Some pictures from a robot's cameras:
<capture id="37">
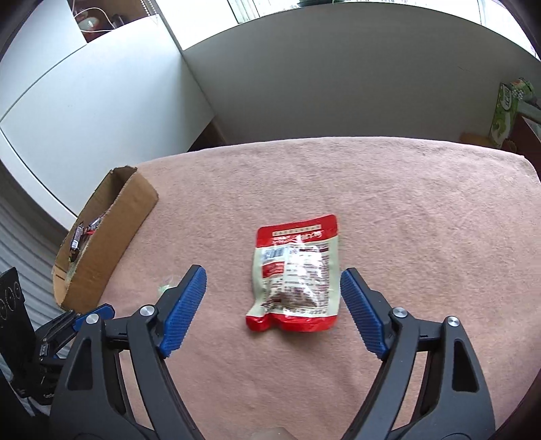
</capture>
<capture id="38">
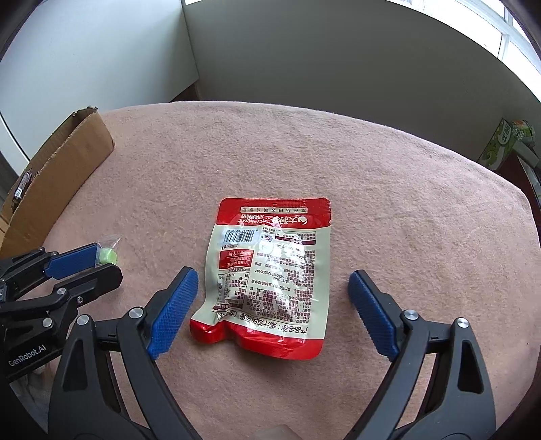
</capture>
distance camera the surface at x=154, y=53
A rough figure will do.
400 mm
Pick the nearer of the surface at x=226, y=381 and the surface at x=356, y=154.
the surface at x=226, y=381
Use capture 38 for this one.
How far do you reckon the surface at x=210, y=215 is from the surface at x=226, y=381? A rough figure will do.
110 mm
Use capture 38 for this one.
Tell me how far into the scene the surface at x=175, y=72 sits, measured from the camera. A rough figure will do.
521 mm
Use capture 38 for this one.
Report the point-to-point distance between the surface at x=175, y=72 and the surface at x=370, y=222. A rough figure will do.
723 mm
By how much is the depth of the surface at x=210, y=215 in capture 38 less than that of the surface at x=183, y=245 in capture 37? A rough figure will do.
82 mm
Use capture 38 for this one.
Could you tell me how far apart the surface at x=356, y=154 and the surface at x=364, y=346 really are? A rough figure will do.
151 mm
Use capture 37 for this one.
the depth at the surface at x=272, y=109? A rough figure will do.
687 mm
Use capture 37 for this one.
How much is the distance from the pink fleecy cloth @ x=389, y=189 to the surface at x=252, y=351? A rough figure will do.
192 mm
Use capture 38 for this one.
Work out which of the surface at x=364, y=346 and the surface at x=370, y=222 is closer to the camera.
the surface at x=364, y=346
